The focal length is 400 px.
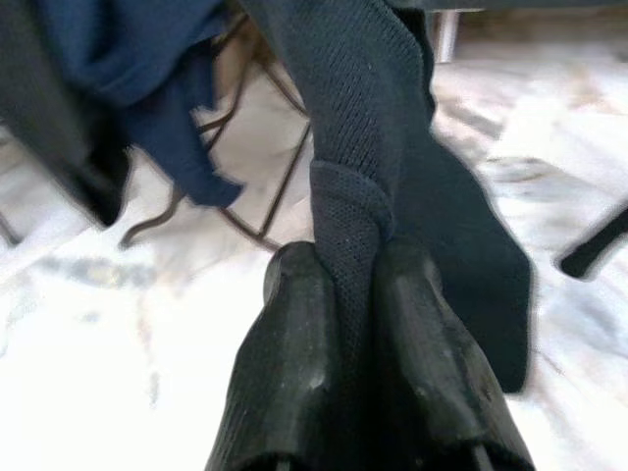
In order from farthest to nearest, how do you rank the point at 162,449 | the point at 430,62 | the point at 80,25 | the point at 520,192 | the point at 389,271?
the point at 520,192, the point at 162,449, the point at 80,25, the point at 430,62, the point at 389,271

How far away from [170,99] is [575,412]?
784 mm

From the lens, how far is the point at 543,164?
3.365 ft

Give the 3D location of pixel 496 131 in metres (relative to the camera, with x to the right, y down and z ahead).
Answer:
(0.508, -0.289, 1.128)

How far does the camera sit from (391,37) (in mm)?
89

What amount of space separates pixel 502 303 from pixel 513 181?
994 millimetres

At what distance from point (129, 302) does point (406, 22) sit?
0.967 metres

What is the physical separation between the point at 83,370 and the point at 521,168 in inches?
44.81

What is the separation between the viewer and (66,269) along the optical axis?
1.004 metres

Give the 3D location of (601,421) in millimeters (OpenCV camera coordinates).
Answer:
(477, 317, 664)

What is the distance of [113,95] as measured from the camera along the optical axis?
268 mm

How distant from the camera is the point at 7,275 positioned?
1.018m

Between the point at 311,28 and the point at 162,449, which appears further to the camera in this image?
the point at 162,449

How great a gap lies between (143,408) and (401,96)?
2.801ft

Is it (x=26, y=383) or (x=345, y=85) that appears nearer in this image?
(x=345, y=85)

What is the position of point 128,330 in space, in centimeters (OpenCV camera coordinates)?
(-42.2, 21.6, 87.6)

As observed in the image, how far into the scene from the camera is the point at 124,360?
2.740ft

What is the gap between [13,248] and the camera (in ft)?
3.534

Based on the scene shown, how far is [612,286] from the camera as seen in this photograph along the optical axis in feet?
2.651

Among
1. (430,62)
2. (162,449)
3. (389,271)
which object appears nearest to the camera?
(389,271)

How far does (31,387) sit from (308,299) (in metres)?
1.015

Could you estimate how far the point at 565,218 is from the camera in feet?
2.991

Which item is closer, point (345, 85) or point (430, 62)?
point (345, 85)
